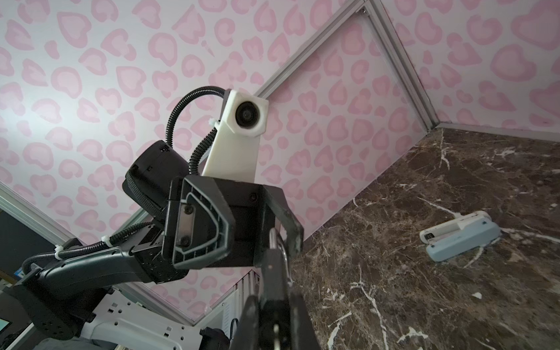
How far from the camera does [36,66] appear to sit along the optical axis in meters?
0.53

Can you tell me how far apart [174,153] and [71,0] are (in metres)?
0.57

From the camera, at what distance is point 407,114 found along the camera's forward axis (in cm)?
70.6

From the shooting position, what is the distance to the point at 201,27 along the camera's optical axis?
1.850 feet

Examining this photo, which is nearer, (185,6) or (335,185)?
(185,6)

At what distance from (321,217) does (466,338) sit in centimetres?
47.4

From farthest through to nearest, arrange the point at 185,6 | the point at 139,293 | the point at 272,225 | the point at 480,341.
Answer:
the point at 139,293 → the point at 185,6 → the point at 480,341 → the point at 272,225

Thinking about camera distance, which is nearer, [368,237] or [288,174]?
[368,237]

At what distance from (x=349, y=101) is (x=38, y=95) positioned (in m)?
0.82

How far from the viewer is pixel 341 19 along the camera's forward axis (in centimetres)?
57.5

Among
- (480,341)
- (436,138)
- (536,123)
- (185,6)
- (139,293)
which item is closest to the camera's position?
(480,341)

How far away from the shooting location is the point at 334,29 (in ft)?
1.90

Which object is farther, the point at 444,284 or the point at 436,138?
the point at 436,138

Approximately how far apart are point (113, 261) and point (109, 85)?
0.48 metres

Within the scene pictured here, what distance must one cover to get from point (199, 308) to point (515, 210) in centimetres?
87.6

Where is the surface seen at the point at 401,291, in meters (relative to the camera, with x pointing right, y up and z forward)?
(0.217, -0.195, 0.402)

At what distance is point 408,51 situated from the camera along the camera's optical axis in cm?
61.3

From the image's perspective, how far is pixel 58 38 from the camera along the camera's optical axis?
1.711 feet

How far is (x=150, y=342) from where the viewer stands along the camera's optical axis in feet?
1.24

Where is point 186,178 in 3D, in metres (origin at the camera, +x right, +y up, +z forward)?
(-0.069, -0.003, 0.162)

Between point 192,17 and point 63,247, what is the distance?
537 mm

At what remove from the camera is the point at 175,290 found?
2.434 ft

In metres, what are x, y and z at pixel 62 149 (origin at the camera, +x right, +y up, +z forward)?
(-0.586, 0.064, 0.581)
